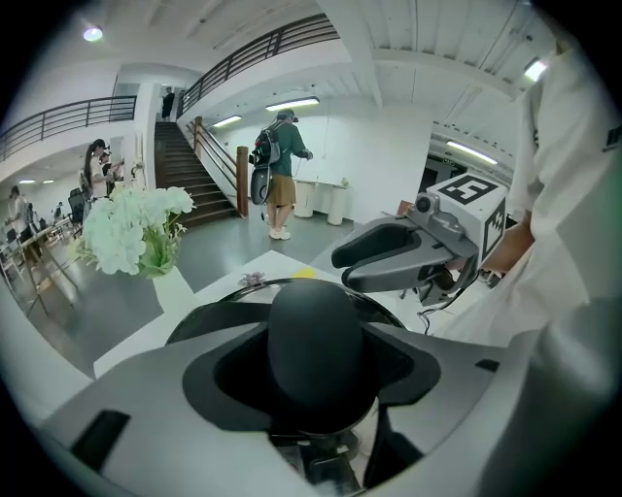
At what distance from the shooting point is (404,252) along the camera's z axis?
0.398ft

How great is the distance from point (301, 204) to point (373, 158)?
1.663m

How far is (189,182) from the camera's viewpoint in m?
2.232

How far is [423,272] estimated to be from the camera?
4.40 inches

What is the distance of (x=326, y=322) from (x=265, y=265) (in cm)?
55.3

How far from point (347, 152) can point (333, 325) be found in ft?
10.658

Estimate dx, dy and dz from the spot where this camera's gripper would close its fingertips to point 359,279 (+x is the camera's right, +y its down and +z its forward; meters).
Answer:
(0.030, -0.030, 0.009)

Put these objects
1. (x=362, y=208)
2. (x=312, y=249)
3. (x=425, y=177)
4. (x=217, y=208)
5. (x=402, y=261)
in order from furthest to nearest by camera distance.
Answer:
(x=425, y=177) → (x=362, y=208) → (x=217, y=208) → (x=312, y=249) → (x=402, y=261)

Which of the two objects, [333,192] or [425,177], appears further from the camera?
[425,177]

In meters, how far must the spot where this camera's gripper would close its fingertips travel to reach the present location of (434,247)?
0.125

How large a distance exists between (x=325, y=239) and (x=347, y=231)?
0.602 m

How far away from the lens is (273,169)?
5.159ft

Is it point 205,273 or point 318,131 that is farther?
point 318,131

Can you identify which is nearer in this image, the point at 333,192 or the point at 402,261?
the point at 402,261

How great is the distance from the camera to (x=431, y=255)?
0.112m

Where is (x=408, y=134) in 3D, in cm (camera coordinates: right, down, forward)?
(169.8, -210.0, 195.0)

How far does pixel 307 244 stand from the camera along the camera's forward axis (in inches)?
79.05

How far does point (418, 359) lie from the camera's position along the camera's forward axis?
0.066 metres

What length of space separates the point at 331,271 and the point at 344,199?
1464 mm

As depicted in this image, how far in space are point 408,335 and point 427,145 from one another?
3286 mm

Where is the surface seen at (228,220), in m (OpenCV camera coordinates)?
(-1.524, -0.543, 2.394)

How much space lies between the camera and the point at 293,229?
7.788 feet

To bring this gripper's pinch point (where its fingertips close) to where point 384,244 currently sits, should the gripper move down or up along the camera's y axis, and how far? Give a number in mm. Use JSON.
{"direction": "up", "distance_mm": 62}

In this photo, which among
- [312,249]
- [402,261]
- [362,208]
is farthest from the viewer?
[362,208]

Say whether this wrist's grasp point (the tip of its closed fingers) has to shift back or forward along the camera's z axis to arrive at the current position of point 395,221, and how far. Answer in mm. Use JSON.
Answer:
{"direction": "forward", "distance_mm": 58}

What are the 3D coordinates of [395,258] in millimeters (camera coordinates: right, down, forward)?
(71, 7, 119)

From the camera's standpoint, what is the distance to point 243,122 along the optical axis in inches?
127.08
